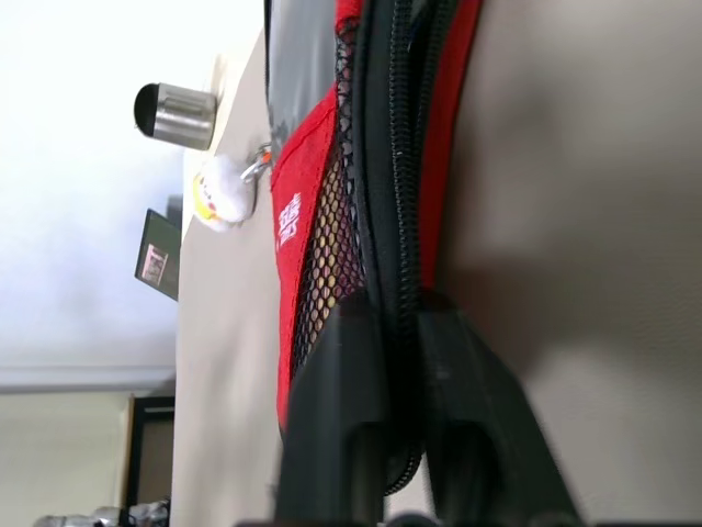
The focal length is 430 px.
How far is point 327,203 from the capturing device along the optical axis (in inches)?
4.80

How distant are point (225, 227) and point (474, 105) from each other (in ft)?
1.027

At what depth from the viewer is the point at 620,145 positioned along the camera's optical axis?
9.8 cm

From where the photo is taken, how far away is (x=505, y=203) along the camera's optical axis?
0.377 ft

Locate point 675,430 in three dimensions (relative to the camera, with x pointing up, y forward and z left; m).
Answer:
(-0.033, 0.083, -0.064)

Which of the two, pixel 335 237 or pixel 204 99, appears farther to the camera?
pixel 204 99

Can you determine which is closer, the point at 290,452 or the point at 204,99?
the point at 290,452

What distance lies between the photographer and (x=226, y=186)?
0.368 metres

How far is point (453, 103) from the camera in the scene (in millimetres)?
127

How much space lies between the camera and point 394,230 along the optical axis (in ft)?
0.268

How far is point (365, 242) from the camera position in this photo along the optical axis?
83mm

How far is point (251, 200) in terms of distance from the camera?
0.382 metres

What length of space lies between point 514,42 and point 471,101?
1.9cm

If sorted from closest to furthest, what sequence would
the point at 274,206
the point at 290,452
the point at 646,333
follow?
1. the point at 290,452
2. the point at 646,333
3. the point at 274,206

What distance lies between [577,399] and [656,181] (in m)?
0.050

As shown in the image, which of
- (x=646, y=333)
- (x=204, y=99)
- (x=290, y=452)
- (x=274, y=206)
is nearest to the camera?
(x=290, y=452)

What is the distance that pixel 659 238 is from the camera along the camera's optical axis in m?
0.088

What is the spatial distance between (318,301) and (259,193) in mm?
281

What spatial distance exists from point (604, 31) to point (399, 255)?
7.9 centimetres

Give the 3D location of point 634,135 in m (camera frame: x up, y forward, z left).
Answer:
(0.029, 0.096, -0.065)

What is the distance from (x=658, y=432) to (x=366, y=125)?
0.277 ft

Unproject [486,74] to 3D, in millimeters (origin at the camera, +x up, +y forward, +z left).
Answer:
(55, 124, -41)
